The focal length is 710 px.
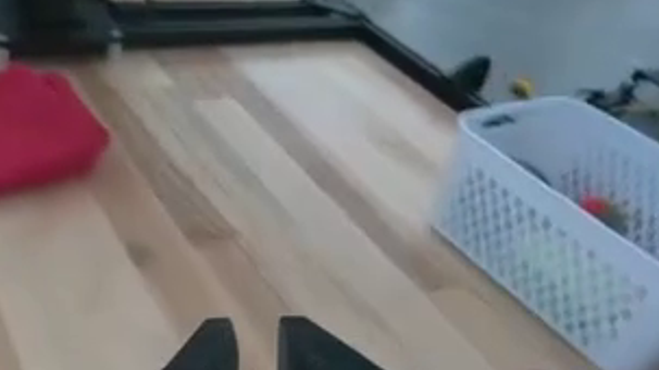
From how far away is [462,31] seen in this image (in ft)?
12.206

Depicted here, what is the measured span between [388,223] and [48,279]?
256mm

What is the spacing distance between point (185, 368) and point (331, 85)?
0.651 meters

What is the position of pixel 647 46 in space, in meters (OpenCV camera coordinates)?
(1.602, -0.706, 4.067)

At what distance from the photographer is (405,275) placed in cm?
49.3

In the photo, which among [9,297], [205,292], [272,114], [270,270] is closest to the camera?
[9,297]

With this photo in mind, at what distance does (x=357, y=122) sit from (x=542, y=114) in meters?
0.159

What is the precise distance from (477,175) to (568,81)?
3112 millimetres

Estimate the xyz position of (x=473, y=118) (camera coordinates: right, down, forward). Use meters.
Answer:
(0.098, -0.046, 0.532)

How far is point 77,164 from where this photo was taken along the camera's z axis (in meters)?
0.463

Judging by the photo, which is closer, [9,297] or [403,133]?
[9,297]

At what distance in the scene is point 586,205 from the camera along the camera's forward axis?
1.888ft

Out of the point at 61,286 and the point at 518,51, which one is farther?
the point at 518,51

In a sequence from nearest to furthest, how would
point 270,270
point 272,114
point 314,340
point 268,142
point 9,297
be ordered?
1. point 314,340
2. point 9,297
3. point 270,270
4. point 268,142
5. point 272,114

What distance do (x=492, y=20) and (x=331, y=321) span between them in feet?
12.172

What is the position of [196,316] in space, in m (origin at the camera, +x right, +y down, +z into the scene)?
(-0.077, 0.077, 0.402)

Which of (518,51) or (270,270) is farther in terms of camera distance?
(518,51)

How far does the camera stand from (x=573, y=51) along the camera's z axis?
378.0cm

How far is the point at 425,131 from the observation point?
687mm

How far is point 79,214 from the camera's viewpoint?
0.447m

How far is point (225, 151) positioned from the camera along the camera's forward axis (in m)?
0.565

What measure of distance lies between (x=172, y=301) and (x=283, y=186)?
164 mm

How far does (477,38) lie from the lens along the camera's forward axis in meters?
3.686
